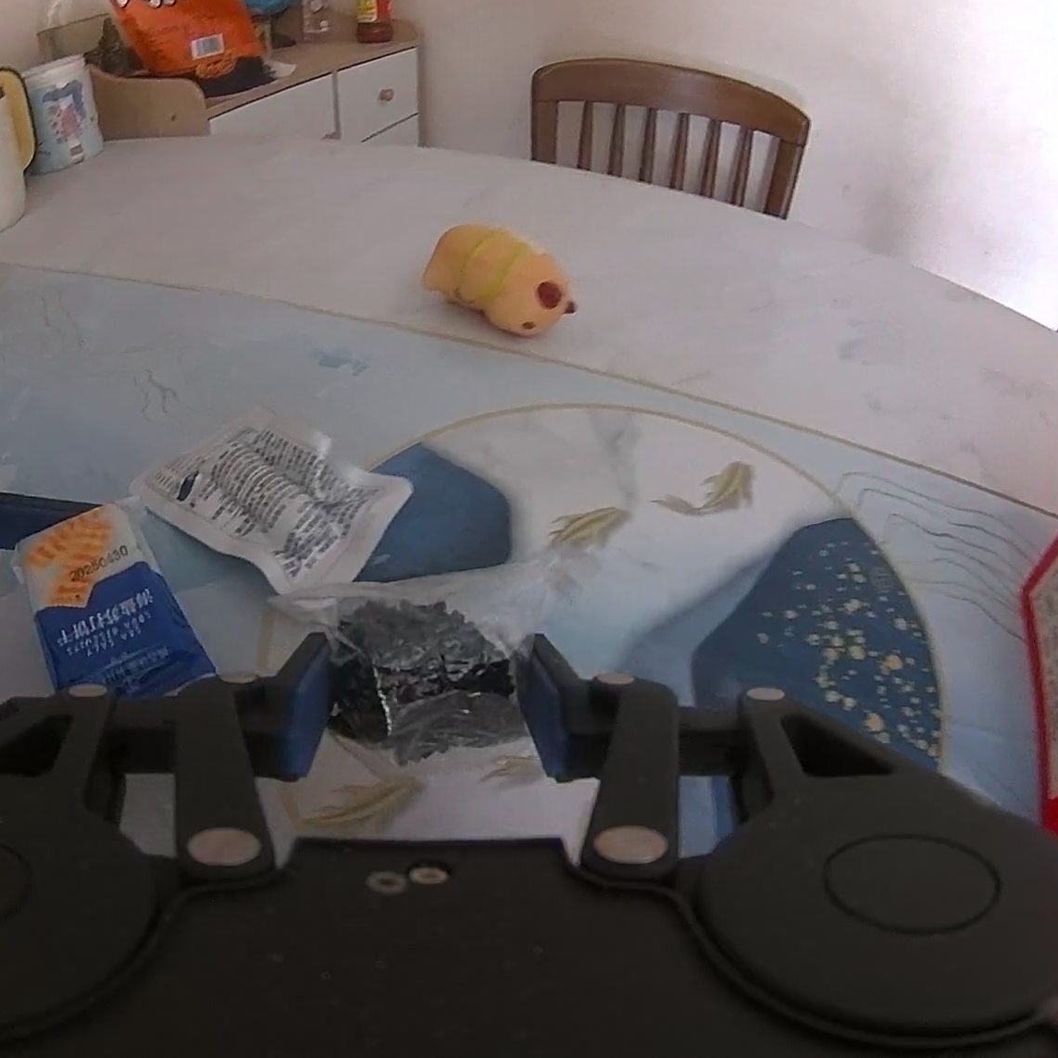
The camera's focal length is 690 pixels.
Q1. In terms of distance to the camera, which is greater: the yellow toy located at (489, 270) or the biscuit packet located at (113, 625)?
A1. yellow toy

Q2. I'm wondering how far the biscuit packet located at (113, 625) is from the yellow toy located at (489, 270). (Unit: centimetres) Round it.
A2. 24

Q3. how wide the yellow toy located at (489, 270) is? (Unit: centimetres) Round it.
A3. 4

